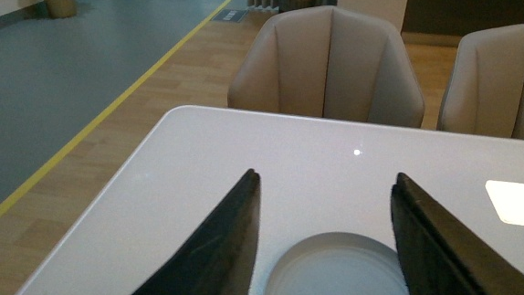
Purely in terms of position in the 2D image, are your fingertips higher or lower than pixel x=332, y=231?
higher

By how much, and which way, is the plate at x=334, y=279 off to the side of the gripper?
right by 4.5 cm

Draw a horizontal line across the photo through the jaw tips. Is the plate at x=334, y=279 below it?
yes

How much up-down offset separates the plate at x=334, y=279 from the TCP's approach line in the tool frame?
down by 34.2 cm

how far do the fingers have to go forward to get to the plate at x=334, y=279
about 20.6 cm

